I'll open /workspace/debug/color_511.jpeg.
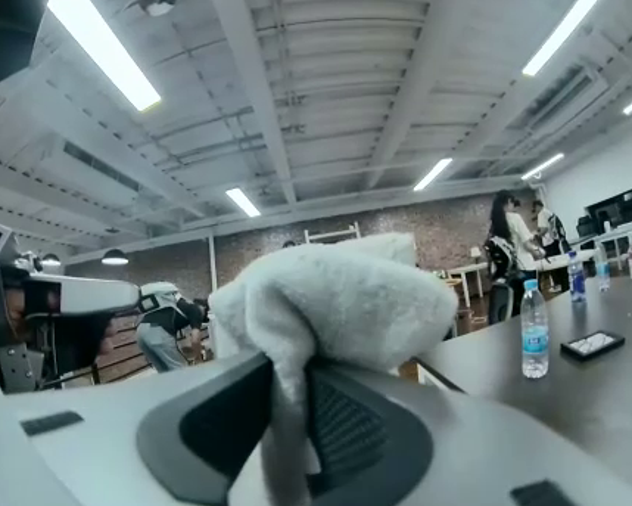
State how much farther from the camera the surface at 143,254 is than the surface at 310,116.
6.9 feet
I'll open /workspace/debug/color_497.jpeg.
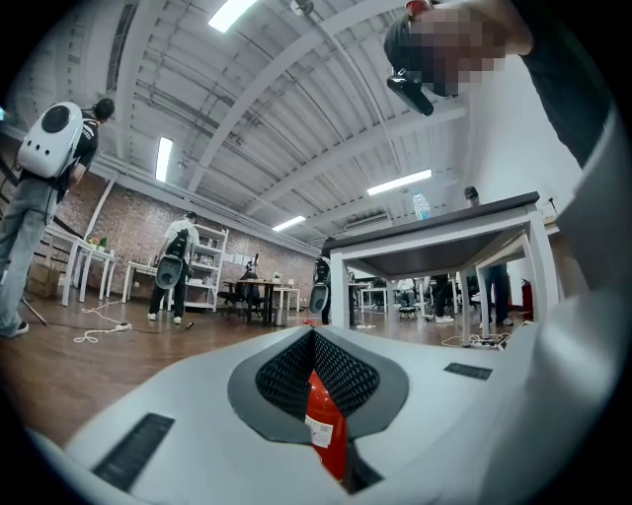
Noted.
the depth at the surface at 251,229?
15.4 feet
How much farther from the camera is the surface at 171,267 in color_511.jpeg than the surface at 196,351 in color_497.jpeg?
12.2 feet
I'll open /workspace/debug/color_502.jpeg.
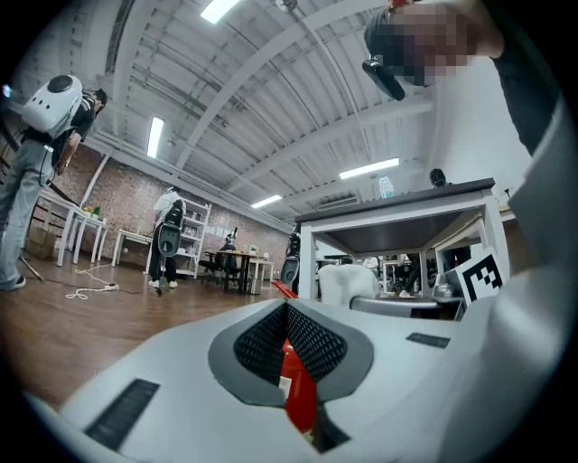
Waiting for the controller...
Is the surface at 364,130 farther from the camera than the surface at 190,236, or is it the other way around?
The surface at 190,236
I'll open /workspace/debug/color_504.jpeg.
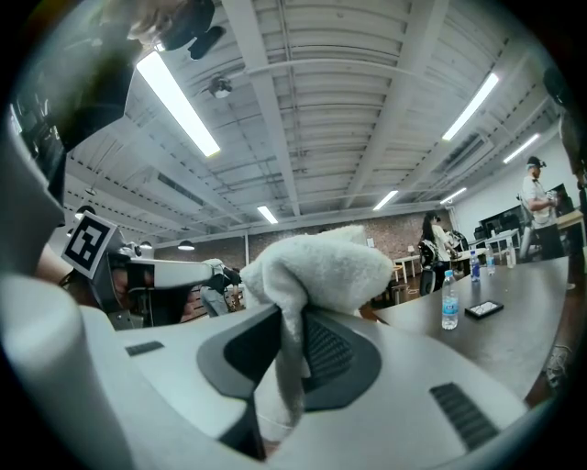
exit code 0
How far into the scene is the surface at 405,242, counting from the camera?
14.4 feet
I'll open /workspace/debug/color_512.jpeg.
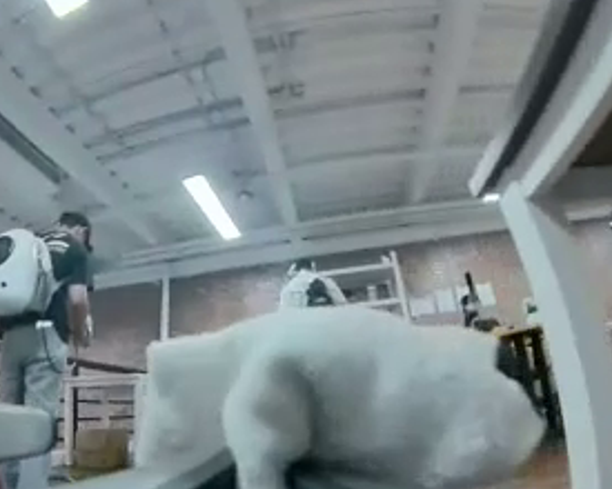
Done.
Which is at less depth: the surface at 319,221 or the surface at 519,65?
The surface at 519,65
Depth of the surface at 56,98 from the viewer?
8.2 feet
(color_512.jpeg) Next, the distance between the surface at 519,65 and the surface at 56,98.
14.4 feet
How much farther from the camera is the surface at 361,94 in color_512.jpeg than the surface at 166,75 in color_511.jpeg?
5.7 feet
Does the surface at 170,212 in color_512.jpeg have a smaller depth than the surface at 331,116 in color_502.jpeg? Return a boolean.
False
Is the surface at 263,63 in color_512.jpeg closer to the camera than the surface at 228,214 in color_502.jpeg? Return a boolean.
True
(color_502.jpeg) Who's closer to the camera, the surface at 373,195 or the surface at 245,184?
The surface at 245,184
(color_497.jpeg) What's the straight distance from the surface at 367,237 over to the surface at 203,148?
11.6 feet
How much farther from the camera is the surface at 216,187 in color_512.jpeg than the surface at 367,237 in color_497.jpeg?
11.9 feet
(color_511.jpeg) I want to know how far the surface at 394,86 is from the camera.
7.2 feet
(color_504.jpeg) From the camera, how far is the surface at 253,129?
5.8 feet
